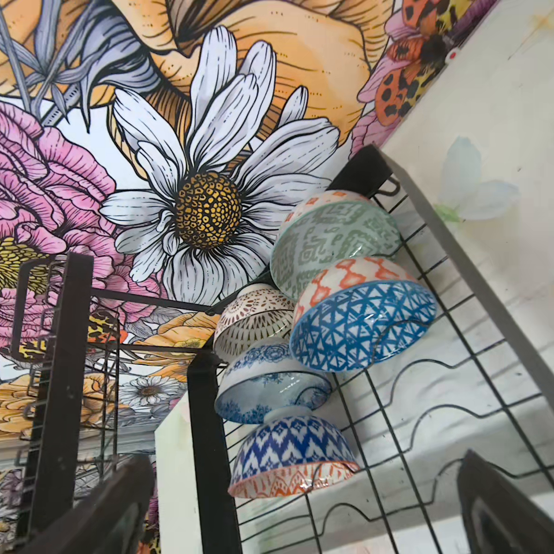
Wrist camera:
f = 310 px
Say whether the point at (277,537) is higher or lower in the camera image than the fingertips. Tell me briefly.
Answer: In the camera image, the point at (277,537) appears lower than the fingertips.
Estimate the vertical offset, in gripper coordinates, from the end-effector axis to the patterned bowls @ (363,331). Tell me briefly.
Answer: It's 2.8 inches down.
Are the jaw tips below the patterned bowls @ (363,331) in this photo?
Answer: Yes.
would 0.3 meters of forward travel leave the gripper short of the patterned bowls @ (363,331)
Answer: No
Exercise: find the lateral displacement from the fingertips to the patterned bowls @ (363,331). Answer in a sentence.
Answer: The arm's lateral step to align the jaws with the patterned bowls @ (363,331) is 2.3 inches to the right.
